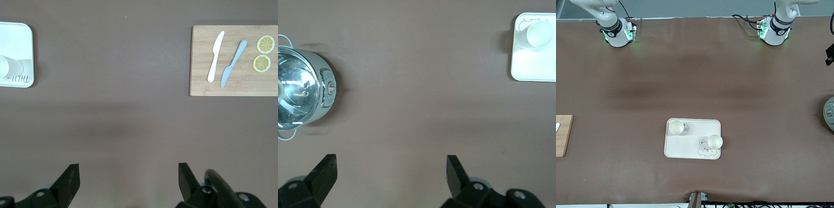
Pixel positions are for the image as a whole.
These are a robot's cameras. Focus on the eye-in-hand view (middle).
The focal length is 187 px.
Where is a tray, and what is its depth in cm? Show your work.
Position in the image: (532, 68)
Endpoints: (533, 12), (533, 81)
Apparent size = 81 - 12 = 69 px
Actual size: about 22.4 cm
Depth = focal length * actual size / apparent size = 187 * 22.4 / 69 = 60.7 cm
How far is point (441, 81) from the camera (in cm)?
64.4
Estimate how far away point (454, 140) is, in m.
0.661
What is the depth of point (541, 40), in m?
0.545
